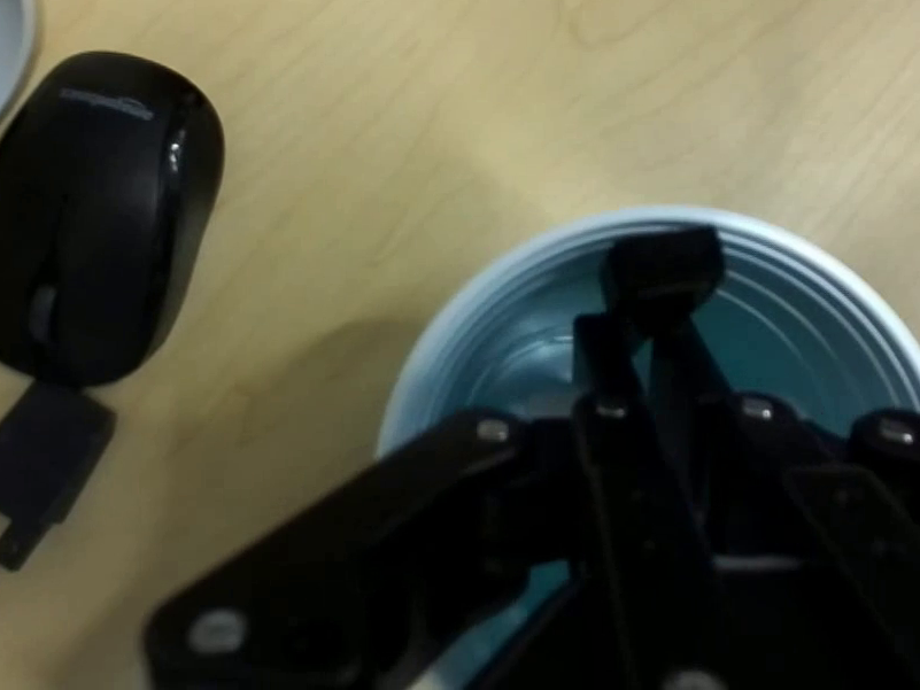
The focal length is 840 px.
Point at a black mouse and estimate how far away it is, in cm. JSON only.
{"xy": [101, 180], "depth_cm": 22.8}
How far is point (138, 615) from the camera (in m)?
0.245
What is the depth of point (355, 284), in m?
0.259
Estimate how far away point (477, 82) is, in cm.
26.7
